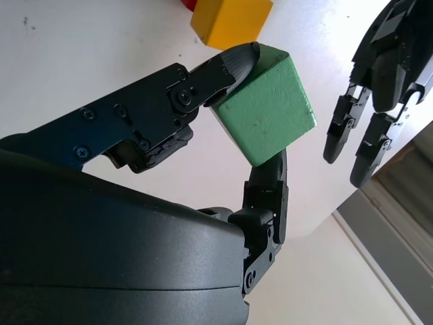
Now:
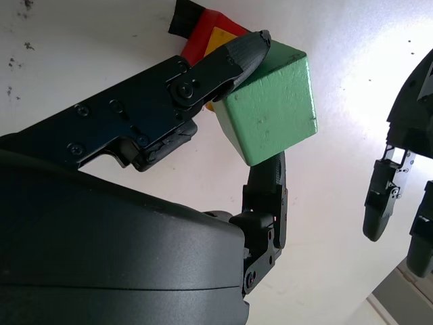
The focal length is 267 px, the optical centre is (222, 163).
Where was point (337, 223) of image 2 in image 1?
[310, 148]
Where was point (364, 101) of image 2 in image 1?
[341, 36]
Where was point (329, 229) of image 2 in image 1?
[304, 153]
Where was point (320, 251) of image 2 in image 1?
[295, 172]
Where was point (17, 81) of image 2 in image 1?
[31, 11]
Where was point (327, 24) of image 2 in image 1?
out of view
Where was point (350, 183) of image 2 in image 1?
[324, 112]
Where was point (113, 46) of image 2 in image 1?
out of view
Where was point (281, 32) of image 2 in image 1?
out of view
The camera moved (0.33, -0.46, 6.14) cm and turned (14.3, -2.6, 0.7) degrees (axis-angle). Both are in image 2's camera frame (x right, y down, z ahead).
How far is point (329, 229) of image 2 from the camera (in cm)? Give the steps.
Match in image 1: (304, 153)
Lens distortion: small
Without the rotation = (304, 153) rotated by (-14.3, 2.6, -0.7) degrees = (320, 220)
Disparity in x = 320 − 329 = -9 px, too small to triangulate
Estimated depth ≈ 49.0 cm
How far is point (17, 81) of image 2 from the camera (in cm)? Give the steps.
Match in image 1: (31, 11)
Lens distortion: small
Without the rotation = (31, 11) rotated by (-14.3, 2.6, -0.7) degrees = (65, 95)
Disparity in x = 65 − 17 = 48 px
Pixels from centre = 65 − 222 = -157 px
Depth = (focal length × move right − pixels from centre × move ahead) ÷ disparity = (267 × 0.33 − (-157) × 6.14) ÷ 48 = (88.11 − (-963.98)) ÷ 48 = 1052.09 ÷ 48 = 21.9 cm
